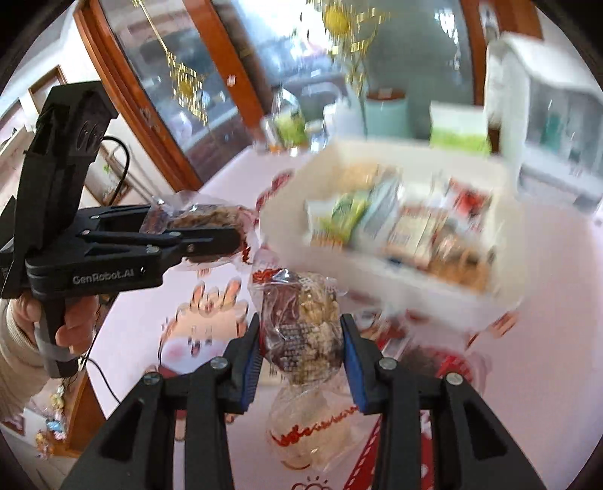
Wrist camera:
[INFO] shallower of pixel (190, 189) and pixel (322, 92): pixel (322, 92)
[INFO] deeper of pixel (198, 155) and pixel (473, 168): pixel (198, 155)
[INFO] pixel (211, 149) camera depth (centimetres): 133.9
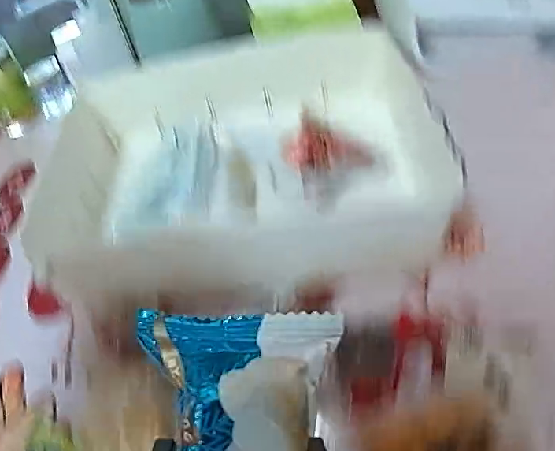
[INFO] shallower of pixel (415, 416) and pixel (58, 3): pixel (415, 416)
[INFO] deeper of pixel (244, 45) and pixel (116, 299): pixel (244, 45)
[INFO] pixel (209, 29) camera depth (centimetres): 56.8
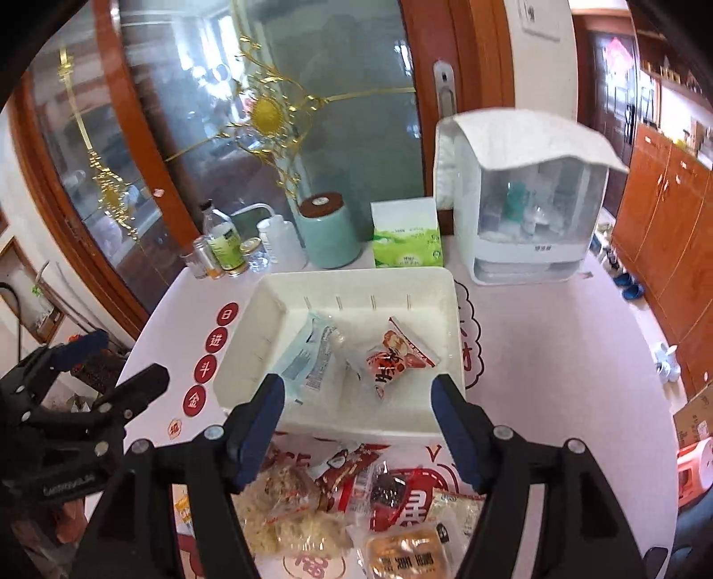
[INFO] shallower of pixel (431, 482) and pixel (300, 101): pixel (431, 482)
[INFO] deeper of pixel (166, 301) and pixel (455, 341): pixel (166, 301)
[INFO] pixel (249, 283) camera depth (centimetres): 58.8
